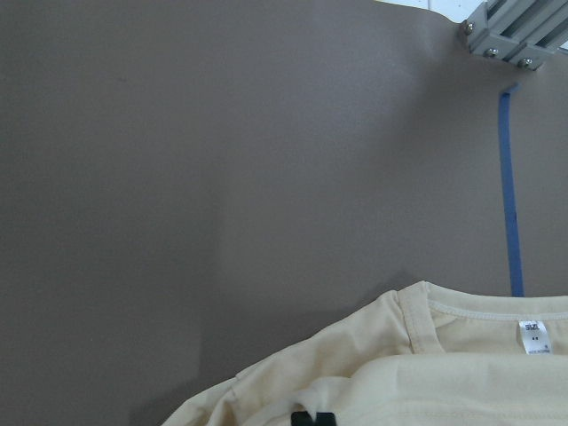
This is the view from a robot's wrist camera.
Depth reading at point (11, 256)? Use a full sentence.
The depth of point (11, 256) is 21.2 cm.

Along the camera's viewing axis, how much farther is point (70, 106) than point (74, 328)? Use a full sentence.
The distance from the camera to point (70, 106) exceeds that to point (74, 328) by 3.3 cm.

Looking at this photo, what's the depth of point (106, 148)? Use a full sentence.
The estimated depth of point (106, 148) from the camera is 24.0 cm.

